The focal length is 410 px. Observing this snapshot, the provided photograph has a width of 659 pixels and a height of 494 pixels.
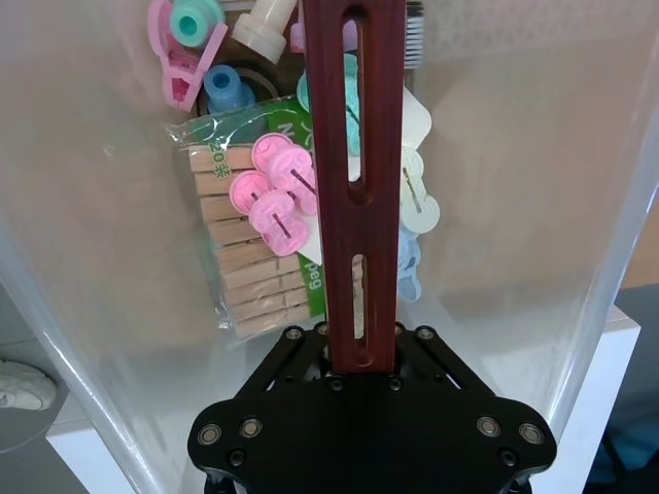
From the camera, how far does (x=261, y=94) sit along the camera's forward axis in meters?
0.223

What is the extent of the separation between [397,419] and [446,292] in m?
0.244

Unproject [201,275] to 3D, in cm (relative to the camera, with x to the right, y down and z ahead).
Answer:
(-9.1, 2.0, 29.2)

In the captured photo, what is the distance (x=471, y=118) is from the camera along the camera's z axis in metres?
0.266

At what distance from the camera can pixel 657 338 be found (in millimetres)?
1204

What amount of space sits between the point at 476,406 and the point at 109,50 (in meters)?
0.238

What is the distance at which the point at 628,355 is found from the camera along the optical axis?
0.355m

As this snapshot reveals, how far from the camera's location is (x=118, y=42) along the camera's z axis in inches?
8.25

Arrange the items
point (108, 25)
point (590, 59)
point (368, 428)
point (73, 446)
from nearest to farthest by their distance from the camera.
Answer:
point (368, 428) → point (108, 25) → point (590, 59) → point (73, 446)

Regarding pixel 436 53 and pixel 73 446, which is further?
pixel 73 446

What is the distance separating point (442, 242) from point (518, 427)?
8.61 inches

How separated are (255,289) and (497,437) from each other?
0.176 m

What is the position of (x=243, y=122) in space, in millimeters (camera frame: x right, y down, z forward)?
(-45, -67, 216)

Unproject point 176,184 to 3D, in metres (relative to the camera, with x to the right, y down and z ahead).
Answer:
(-0.095, -0.040, 0.254)

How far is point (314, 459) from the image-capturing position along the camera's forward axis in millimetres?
102

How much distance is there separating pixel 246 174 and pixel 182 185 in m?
0.060

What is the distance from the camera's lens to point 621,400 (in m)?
1.345

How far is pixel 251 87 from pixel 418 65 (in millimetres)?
98

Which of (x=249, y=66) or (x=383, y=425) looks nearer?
(x=383, y=425)

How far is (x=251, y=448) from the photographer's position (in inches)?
4.14

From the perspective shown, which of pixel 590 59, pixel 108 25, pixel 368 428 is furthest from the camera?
pixel 590 59

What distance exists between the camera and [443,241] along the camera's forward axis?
1.040 ft
